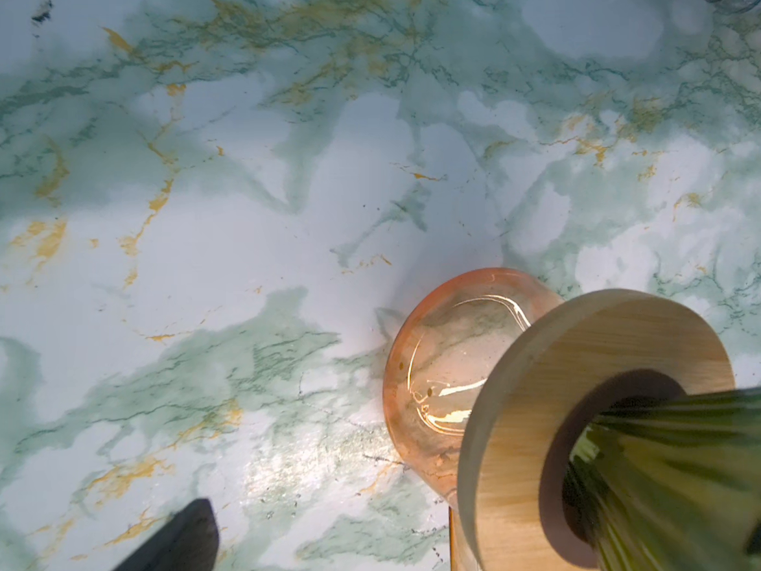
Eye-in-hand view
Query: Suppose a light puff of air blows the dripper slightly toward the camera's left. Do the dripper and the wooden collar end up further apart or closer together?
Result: closer together
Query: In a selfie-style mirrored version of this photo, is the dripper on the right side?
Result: no
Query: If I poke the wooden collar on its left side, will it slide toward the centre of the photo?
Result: no
